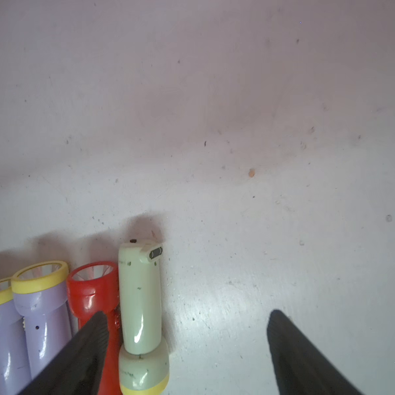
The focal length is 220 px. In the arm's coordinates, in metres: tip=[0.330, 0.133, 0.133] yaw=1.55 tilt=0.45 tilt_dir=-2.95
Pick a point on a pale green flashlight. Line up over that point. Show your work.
Pale green flashlight: pixel (140, 301)
Spot straight below the gripper: (202, 250)
Offset right in the image ≈ -0.050 m
Offset up in the image ≈ -0.034 m
Image right, in the arm's axes = (cos(yaw), sin(yaw)) = (cos(1.55), sin(1.55)) = (0.021, 1.000)
Image up, in the arm's axes = (-sin(yaw), cos(yaw)) = (-1.000, 0.021)
Move = offset right · image right + offset up · image up = -0.050 · (0.021, 1.000) + (-0.034) · (-1.000, 0.021) = (0.033, -0.051) m
New position = tip + move = (0.330, 0.133) + (0.033, -0.051) = (0.363, 0.082) m
Length of the move = √(0.033² + (-0.051)²) = 0.061 m
Lined up to begin with (within 0.02 m)? 0.061 ≥ 0.02, so no
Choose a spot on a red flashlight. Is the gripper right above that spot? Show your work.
Red flashlight: pixel (93, 290)
Spot straight below the gripper: (202, 250)
Offset right in the image ≈ -0.090 m
Offset up in the image ≈ -0.025 m
Image right, in the arm's axes = (cos(yaw), sin(yaw)) = (cos(1.55), sin(1.55)) = (0.021, 1.000)
Image up, in the arm's axes = (-sin(yaw), cos(yaw)) = (-1.000, 0.021)
Move = offset right · image right + offset up · image up = -0.090 · (0.021, 1.000) + (-0.025) · (-1.000, 0.021) = (0.023, -0.091) m
New position = tip + move = (0.330, 0.133) + (0.023, -0.091) = (0.353, 0.042) m
Length of the move = √(0.023² + (-0.091)²) = 0.094 m
Lined up (within 0.02 m)? 0.094 ≥ 0.02, so no
